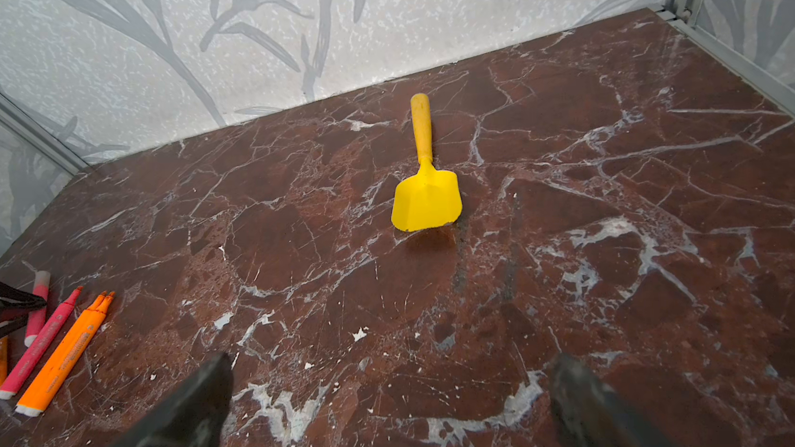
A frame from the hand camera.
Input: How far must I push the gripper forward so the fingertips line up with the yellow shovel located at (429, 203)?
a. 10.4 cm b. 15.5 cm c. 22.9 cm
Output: c.
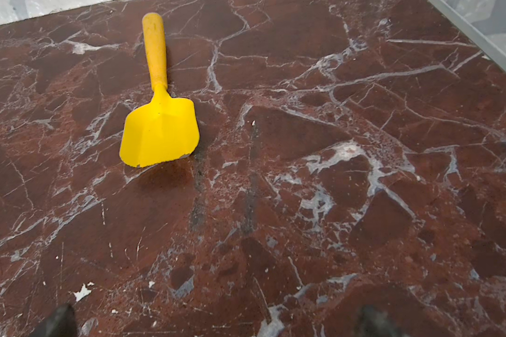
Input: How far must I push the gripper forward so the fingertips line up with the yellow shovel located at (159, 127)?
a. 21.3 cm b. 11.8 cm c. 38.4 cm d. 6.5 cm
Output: a.
